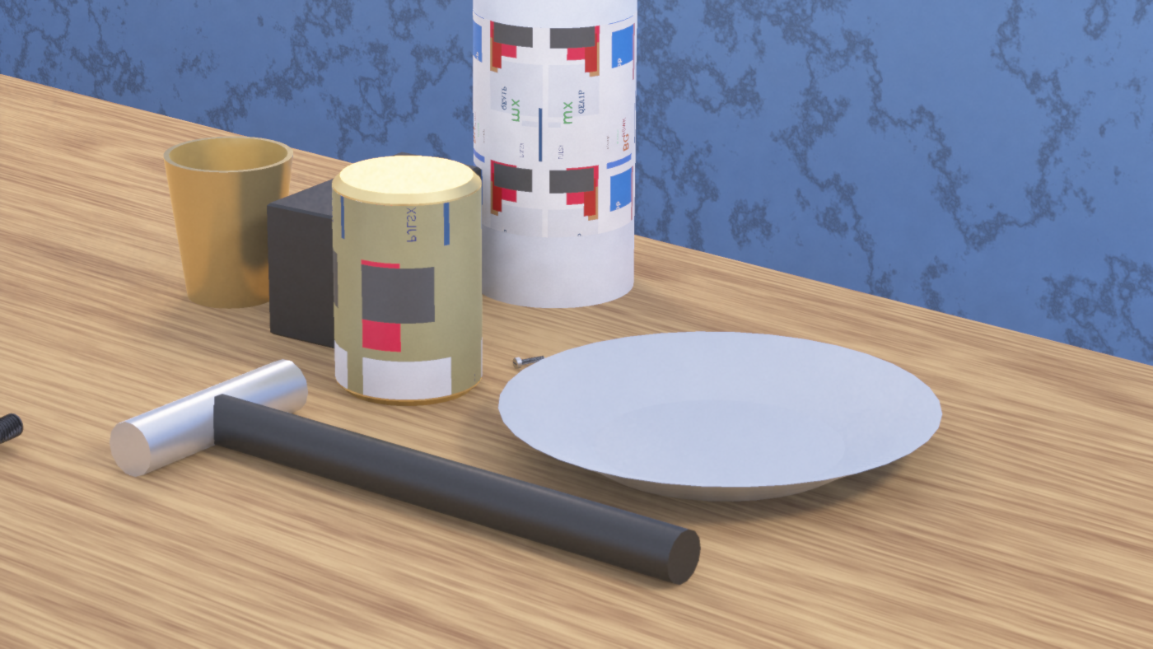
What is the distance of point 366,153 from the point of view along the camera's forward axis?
90.11 inches

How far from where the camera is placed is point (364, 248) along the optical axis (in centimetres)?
163.3

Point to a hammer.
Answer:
(394, 472)

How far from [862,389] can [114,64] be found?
37.50 inches

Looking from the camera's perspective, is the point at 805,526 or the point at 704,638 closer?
the point at 704,638

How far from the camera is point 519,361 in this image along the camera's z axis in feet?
5.603

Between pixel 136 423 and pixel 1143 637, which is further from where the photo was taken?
pixel 136 423

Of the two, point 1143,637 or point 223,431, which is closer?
point 1143,637

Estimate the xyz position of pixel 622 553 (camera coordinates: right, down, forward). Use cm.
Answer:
(2.0, 10.0, 145.1)

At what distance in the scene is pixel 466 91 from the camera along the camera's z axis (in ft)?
7.263

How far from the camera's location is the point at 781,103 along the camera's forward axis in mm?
2046

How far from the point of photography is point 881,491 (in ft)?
5.102

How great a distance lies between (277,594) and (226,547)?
0.058 m

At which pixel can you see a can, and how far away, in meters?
[408, 280], 1.632 meters

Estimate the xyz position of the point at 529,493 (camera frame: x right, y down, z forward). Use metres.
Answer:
(-0.021, 0.075, 1.485)

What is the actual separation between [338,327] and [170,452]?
0.439 ft

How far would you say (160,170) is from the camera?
2045mm

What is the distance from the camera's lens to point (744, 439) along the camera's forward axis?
5.270 ft

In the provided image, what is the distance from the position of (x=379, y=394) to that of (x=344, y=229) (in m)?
0.084
